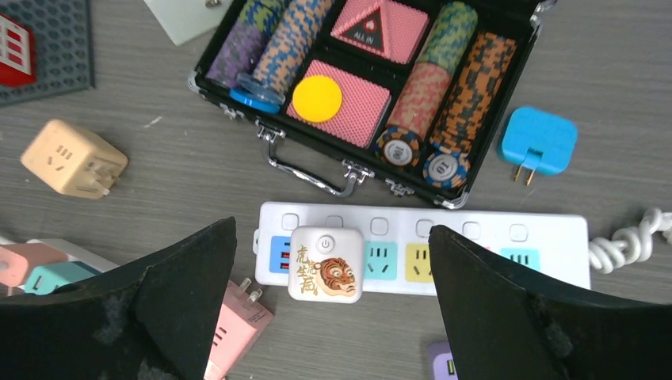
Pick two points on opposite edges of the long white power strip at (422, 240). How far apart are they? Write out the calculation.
True size ≈ 7.7 cm
Edge pixels: (420, 294), (424, 209)
Apparent size = √((424 − 420)² + (294 − 209)²) = 85 px
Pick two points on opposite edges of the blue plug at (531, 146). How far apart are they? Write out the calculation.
True size ≈ 6.5 cm
Edge pixels: (503, 137), (569, 159)
Apparent size = √((569 − 503)² + (159 − 137)²) = 70 px
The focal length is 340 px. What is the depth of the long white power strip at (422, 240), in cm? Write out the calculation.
Depth = focal length × true size / apparent size = 340 × 7.7 / 85 = 30.8 cm
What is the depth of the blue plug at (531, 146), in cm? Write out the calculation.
Depth = focal length × true size / apparent size = 340 × 6.5 / 70 = 31.6 cm
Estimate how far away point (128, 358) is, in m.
0.075
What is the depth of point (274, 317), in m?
0.344
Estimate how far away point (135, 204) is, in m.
0.373
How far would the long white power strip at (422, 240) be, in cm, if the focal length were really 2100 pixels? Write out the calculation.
Depth = focal length × true size / apparent size = 2100 × 7.7 / 85 = 190.2 cm
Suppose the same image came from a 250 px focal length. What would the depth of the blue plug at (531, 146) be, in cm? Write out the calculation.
Depth = focal length × true size / apparent size = 250 × 6.5 / 70 = 23.2 cm
